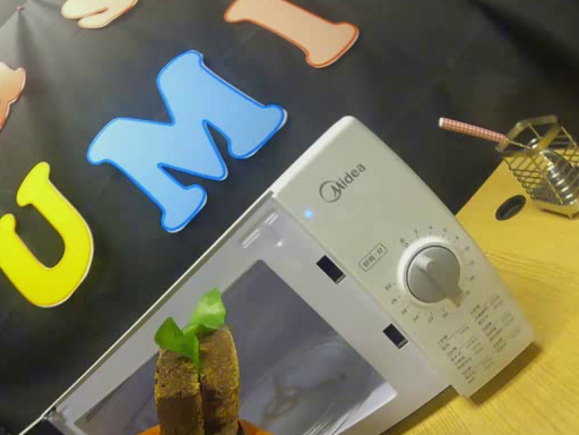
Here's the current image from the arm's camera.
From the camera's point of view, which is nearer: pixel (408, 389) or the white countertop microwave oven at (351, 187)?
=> white countertop microwave oven at (351, 187)
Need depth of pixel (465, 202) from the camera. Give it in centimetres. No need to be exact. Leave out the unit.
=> 66
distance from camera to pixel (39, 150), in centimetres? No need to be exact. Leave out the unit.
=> 70
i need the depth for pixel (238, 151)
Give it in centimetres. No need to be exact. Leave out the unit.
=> 68
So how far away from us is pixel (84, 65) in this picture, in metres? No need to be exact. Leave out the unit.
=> 0.70
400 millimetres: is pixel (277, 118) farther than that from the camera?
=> yes
